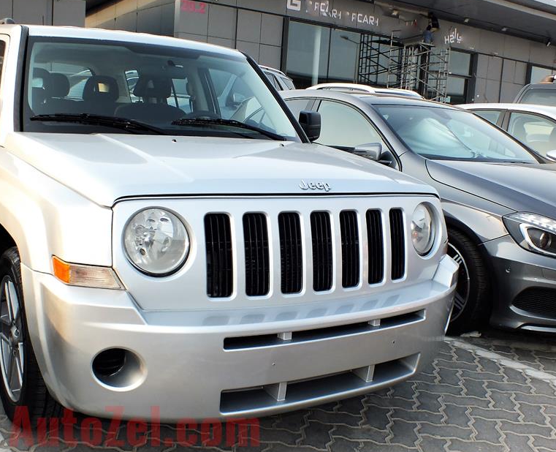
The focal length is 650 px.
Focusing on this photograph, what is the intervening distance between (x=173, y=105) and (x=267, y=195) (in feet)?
4.69

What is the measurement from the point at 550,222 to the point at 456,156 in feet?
3.95

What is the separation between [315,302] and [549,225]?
2189 millimetres

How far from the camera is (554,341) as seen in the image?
4.73 metres

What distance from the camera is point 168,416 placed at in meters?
2.32

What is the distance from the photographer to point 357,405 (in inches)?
133

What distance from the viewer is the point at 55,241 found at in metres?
2.30

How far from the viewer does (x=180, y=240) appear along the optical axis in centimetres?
236

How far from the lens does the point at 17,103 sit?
10.7ft

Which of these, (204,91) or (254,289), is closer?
(254,289)

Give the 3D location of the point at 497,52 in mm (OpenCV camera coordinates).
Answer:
(10381, -8191, 30608)

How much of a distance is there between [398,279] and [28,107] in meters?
2.03

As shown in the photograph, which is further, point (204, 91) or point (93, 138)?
point (204, 91)

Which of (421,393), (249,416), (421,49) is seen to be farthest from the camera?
(421,49)

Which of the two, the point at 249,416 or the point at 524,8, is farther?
the point at 524,8

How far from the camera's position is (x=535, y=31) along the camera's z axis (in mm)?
30802

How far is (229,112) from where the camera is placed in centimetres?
391

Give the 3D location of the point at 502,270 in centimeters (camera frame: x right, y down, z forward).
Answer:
(145, 29, 418)

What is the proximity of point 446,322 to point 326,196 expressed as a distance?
0.91m

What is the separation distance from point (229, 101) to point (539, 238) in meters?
2.14

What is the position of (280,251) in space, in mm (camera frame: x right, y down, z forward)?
(11, 98, 2508)

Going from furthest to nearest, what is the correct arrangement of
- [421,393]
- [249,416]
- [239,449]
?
[421,393], [239,449], [249,416]

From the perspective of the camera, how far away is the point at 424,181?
184 inches
